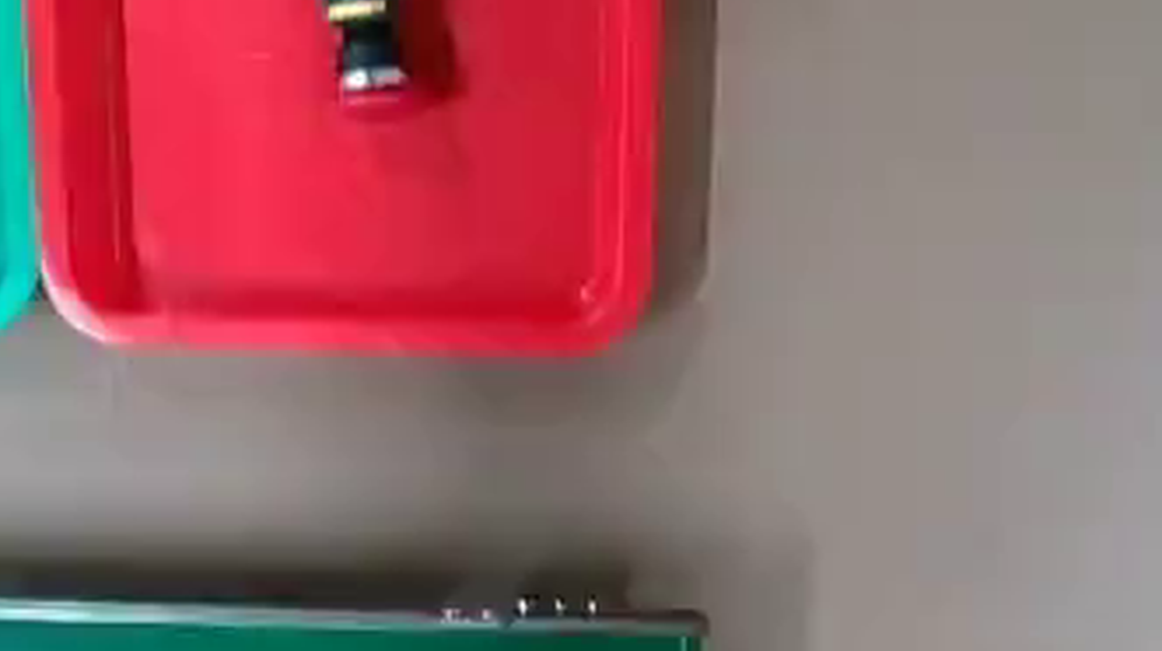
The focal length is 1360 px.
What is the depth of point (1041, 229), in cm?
57.5
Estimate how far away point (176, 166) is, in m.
0.595
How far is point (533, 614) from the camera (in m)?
0.562
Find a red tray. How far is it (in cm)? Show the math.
Pixel: (225, 208)
Endpoints: (33, 19), (659, 19)
Span in the image = 659 - 33 = 626 px
Actual span ≈ 25.9 cm
Distance = focal length × actual span / span in the image = 1360 × 25.9 / 626 = 56.3 cm
